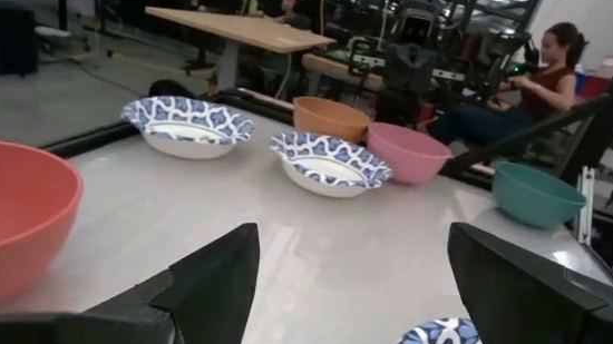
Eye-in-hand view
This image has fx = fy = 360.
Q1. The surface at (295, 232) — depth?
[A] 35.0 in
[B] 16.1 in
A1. B

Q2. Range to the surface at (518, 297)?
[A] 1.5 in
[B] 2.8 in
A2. B

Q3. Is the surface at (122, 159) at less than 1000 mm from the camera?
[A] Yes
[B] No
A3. A

